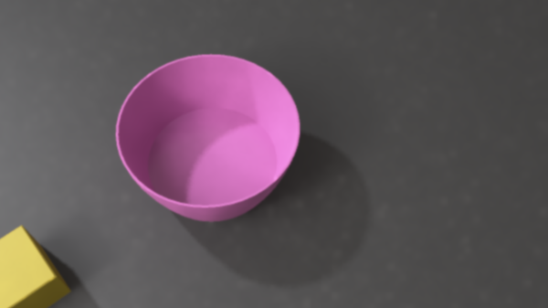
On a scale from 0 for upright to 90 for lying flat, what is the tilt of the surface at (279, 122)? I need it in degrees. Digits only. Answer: 16
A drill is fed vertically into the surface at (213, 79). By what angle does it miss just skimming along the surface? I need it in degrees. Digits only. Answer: 14
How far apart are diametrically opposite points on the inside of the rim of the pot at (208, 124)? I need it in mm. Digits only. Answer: 116
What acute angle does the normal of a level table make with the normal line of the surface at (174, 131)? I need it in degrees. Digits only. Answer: 0
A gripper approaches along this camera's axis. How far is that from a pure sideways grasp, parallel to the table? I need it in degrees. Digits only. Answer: 58
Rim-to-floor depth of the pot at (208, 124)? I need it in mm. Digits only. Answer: 45
